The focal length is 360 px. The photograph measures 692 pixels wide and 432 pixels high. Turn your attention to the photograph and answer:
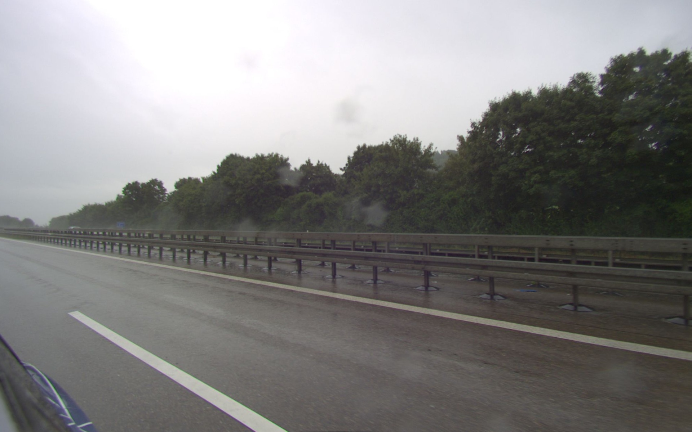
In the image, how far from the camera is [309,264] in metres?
9.24

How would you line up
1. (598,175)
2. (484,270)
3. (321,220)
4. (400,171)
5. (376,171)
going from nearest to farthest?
(484,270) < (598,175) < (400,171) < (376,171) < (321,220)

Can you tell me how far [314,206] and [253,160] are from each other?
1632cm

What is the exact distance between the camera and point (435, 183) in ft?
111

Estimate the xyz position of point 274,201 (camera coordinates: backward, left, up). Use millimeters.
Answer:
(-48031, 8833, 1724)

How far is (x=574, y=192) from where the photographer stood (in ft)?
84.0

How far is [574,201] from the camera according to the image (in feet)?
82.9

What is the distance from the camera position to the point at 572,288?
552 centimetres

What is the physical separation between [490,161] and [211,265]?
22.8 m

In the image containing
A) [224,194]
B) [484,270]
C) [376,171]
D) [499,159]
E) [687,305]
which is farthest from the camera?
[224,194]

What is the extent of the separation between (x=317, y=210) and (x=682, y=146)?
31.8 meters

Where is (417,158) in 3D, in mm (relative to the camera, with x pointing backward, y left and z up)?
(-35564, -7629, 5382)

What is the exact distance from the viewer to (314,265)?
29.9 feet

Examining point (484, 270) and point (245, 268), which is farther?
point (245, 268)

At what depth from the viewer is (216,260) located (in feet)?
48.4

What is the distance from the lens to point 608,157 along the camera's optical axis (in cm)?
2310

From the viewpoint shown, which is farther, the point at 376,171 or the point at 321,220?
the point at 321,220

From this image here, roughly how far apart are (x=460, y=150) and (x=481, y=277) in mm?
34014

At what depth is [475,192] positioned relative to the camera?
29.4m

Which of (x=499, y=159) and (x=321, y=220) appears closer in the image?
(x=499, y=159)

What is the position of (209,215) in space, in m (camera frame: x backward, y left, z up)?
(-58.35, 21.33, -0.07)

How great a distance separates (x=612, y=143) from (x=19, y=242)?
53.1m

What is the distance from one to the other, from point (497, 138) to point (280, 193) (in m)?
29.3
